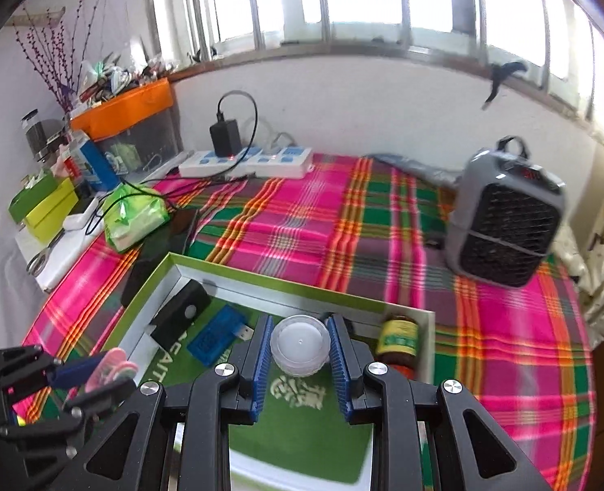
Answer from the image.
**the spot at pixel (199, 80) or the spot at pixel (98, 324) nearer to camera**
Looks like the spot at pixel (98, 324).

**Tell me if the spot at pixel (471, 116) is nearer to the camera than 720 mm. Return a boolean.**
True

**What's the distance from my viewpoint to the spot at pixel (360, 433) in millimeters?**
Estimated at 134 mm.

